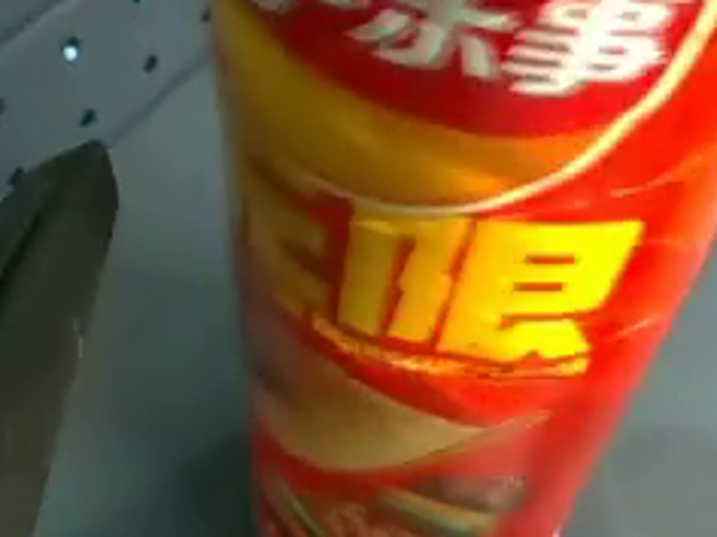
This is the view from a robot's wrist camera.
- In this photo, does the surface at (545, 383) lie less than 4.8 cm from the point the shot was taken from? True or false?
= false
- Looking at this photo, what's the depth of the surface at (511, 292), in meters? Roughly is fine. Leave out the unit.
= 0.10
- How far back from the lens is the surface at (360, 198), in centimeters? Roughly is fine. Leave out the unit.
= 10
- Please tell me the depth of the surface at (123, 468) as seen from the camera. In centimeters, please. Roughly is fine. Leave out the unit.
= 23
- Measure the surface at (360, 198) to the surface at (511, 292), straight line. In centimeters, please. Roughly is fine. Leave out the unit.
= 2
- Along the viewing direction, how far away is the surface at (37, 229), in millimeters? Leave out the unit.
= 110
